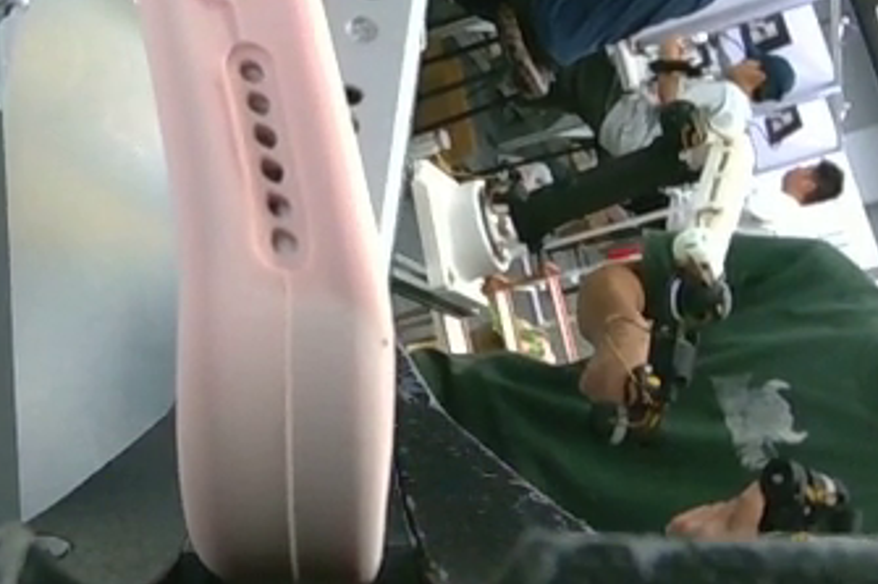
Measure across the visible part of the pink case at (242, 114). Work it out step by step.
Real span ≈ 1.2 cm
Endpoints: (161, 126), (343, 101)
Span in pixels = √((343 - 161)² + (126 - 101)²) = 184 px
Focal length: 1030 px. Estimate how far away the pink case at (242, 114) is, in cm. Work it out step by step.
Distance from the camera = focal length · real span / span in pixels = 1030 · 1.2 / 184 = 6.7 cm
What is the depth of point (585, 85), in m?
4.118
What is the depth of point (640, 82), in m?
4.125
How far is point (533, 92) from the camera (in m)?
3.115
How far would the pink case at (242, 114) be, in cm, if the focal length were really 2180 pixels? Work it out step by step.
Distance from the camera = focal length · real span / span in pixels = 2180 · 1.2 / 184 = 14.2 cm
